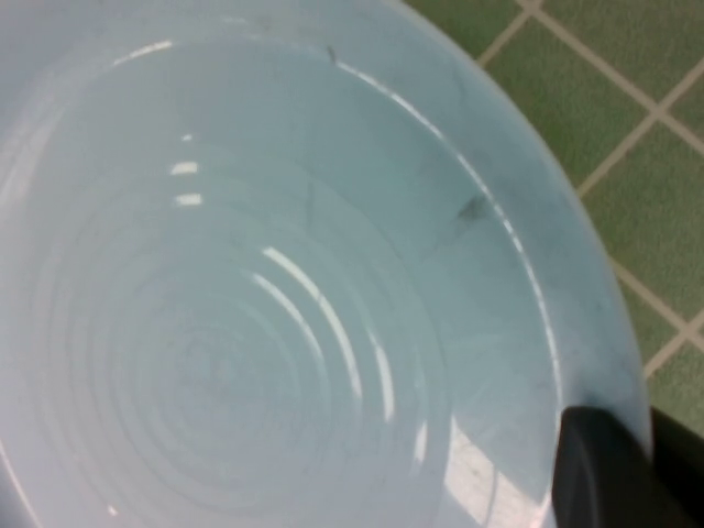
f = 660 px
**Question:** Is pixel (x=585, y=411) or is pixel (x=662, y=139) the farther one from the camera?
**Answer:** pixel (x=662, y=139)

**Question:** What's the straight distance from pixel (x=658, y=144) over to pixel (x=695, y=239) in millimetres? Leave out the unit.
**Answer:** 30

**Question:** From where this photo was taken, how far away is pixel (x=663, y=32) in millimetres? Leave out the unit.
**Answer:** 196

